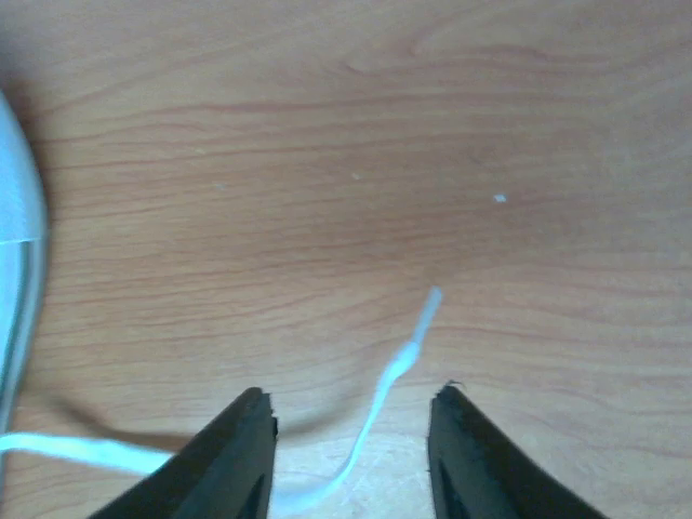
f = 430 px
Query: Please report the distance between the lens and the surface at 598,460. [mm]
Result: The camera is 165 mm from the surface at 598,460.
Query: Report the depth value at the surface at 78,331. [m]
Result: The depth is 0.191 m.
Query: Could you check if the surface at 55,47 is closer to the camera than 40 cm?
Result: Yes.
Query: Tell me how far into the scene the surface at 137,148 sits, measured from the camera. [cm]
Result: It's 18.5 cm away.
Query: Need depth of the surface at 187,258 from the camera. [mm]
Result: 184 mm from the camera.
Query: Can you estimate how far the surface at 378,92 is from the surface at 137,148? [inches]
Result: Straight line: 4.2 in.
